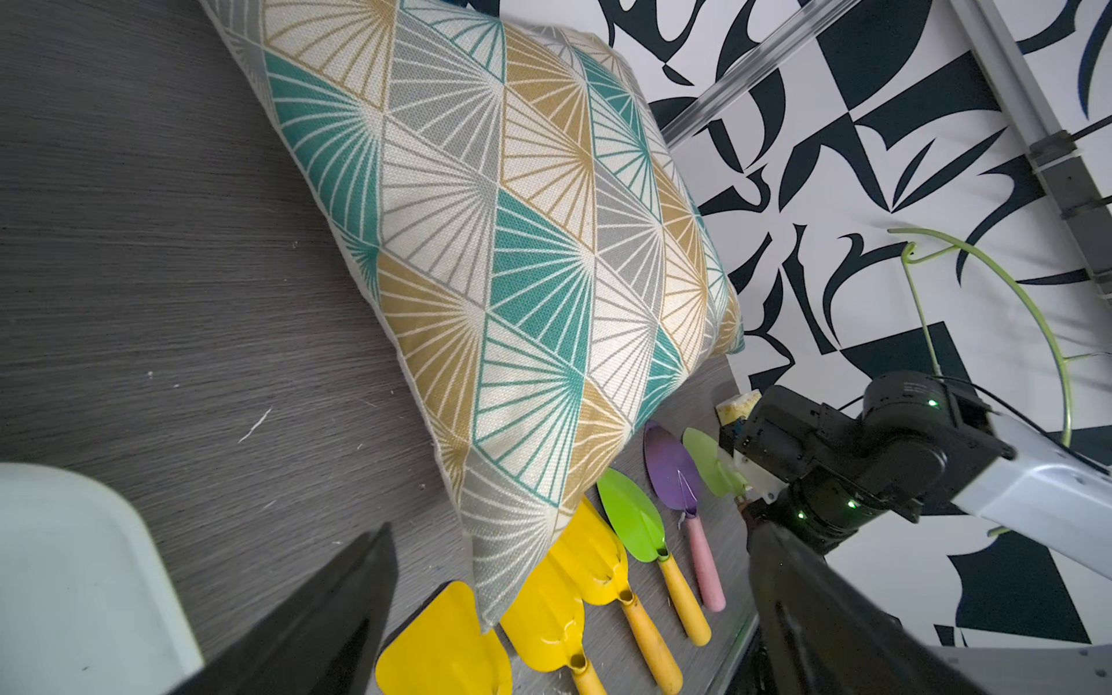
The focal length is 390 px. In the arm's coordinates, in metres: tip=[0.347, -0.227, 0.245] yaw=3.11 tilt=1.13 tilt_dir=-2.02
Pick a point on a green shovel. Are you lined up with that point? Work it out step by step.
Green shovel: pixel (631, 510)
Spot straight below the gripper: (331, 562)
Gap right in the picture ≈ 0.282 m
Gap up in the picture ≈ 0.047 m
Picture right, in the arm's axes = (cos(yaw), sin(yaw)) = (cos(3.11), sin(3.11)) = (-1.000, 0.032)
Picture up, in the arm's axes = (-sin(yaw), cos(yaw)) = (-0.032, -1.000)
Move = gap right * picture right + gap up * picture up = 0.282 * (-1.000, 0.032) + 0.047 * (-0.032, -1.000) = (-0.284, -0.038) m
New position = tip + move = (0.347, -0.227) + (-0.284, -0.038) = (0.063, -0.265) m
Distance to move = sqrt((-0.284)^2 + (-0.038)^2) = 0.287 m
Lined up (within 0.02 m)? 0.287 >= 0.02, so no
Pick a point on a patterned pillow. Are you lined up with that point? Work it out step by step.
Patterned pillow: pixel (472, 141)
Spot straight below the gripper: (331, 562)
Gap right in the picture ≈ -0.010 m, after correcting for the viewing angle (in raw pixels, the point is right of the landing spot)
Gap up in the picture ≈ 0.218 m
Picture right, in the arm's axes = (cos(yaw), sin(yaw)) = (cos(3.11), sin(3.11)) = (-1.000, 0.032)
Picture up, in the arm's axes = (-sin(yaw), cos(yaw)) = (-0.032, -1.000)
Move = gap right * picture right + gap up * picture up = -0.010 * (-1.000, 0.032) + 0.218 * (-0.032, -1.000) = (0.003, -0.218) m
New position = tip + move = (0.347, -0.227) + (0.003, -0.218) = (0.350, -0.445) m
Distance to move = sqrt(0.003^2 + (-0.218)^2) = 0.218 m
Lined up (within 0.02 m)? 0.218 >= 0.02, so no
